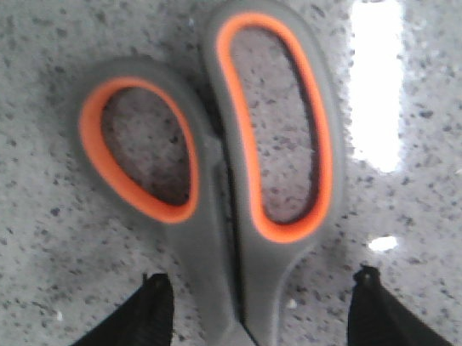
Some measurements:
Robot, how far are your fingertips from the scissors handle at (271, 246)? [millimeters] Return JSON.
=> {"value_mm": 19}
